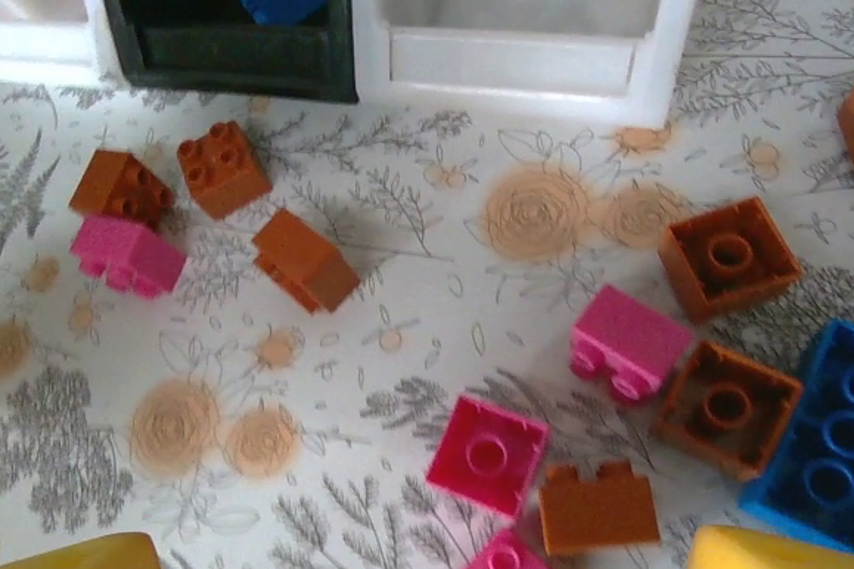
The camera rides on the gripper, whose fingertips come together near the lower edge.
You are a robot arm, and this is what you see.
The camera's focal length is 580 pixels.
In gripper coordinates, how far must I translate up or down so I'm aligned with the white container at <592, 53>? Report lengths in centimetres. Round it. It's 8 cm up.
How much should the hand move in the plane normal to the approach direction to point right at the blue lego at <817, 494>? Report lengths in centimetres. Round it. Shift 12 cm right and 4 cm down.
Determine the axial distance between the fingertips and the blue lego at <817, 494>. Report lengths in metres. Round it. Roughly 0.06 m ahead of the tips.
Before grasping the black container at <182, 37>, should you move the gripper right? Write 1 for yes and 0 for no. 0
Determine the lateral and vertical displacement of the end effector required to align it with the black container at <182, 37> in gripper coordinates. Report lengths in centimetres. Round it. It's 10 cm left and 9 cm up.
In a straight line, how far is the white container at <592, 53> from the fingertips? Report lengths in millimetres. Estimated at 187 mm.
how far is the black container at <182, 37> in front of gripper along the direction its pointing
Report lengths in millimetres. That'd be 217 mm.
